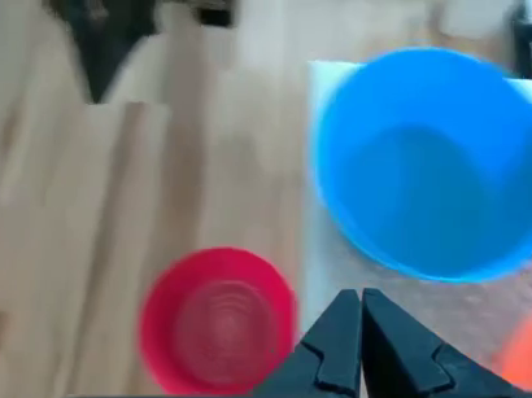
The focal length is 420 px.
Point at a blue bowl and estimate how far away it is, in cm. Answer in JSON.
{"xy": [440, 179], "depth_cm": 23.1}
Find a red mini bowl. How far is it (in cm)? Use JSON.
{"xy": [218, 319], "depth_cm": 34.7}
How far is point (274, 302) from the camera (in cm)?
34.1
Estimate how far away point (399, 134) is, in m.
0.235
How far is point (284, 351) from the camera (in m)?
0.328
